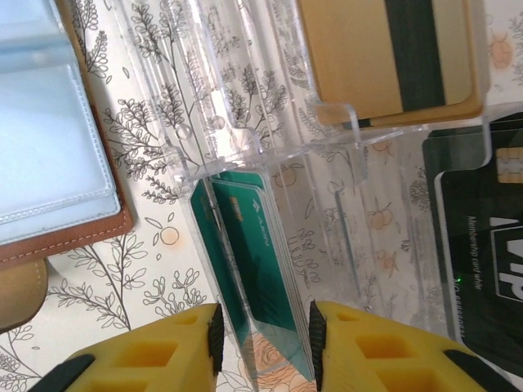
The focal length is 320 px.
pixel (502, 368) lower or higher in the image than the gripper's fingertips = lower
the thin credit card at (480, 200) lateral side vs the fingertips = right
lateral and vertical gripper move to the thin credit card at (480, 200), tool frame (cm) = right: 6.9 and up: 2.7
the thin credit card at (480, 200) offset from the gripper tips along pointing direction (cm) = 2.1
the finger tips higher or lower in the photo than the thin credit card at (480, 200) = lower
